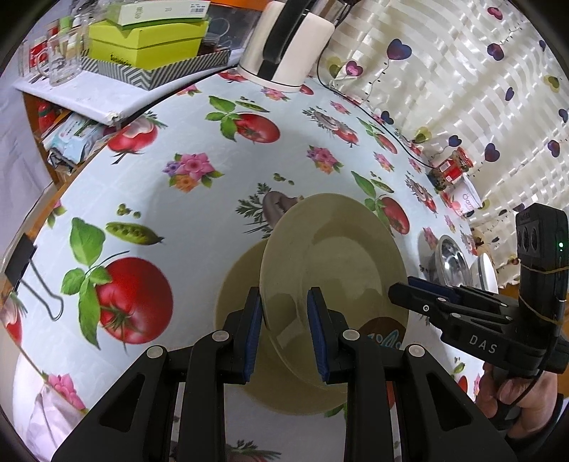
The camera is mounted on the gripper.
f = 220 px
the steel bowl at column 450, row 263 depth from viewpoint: 29.6 cm
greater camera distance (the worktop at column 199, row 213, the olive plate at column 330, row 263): the worktop
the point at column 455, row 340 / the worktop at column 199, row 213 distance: 21.4 cm
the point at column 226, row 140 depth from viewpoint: 23.5 cm
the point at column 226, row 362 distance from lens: 6.7 cm
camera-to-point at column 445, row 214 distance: 43.2 cm
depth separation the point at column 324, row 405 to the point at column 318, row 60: 30.0 cm
